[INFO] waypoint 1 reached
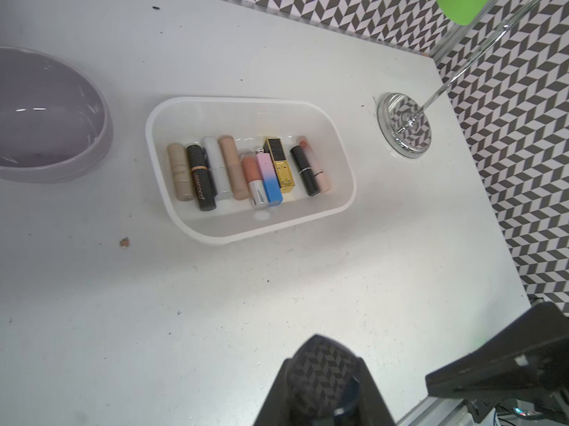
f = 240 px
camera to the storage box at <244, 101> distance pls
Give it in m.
0.338 metres
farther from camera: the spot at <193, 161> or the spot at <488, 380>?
the spot at <193, 161>
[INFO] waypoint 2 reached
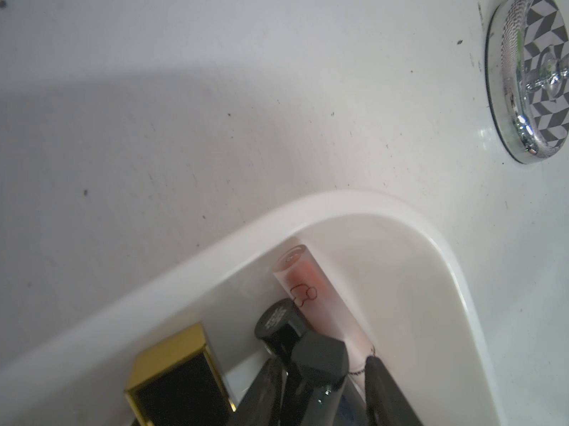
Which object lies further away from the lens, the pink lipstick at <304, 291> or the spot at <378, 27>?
the spot at <378, 27>
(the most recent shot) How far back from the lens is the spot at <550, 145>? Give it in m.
0.214 metres
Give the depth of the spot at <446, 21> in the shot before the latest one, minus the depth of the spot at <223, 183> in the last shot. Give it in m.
0.507 metres
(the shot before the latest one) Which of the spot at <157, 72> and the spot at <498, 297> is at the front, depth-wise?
the spot at <157, 72>
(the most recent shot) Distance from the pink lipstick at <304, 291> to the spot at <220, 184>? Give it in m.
0.058 metres
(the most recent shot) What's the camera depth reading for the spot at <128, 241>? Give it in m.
0.099 metres
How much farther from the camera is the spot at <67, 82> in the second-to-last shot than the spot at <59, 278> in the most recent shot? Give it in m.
0.198 metres
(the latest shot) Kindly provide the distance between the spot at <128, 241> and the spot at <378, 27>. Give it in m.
0.180 metres
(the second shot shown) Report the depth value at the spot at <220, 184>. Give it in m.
0.113 metres
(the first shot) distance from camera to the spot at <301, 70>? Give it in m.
0.492 metres
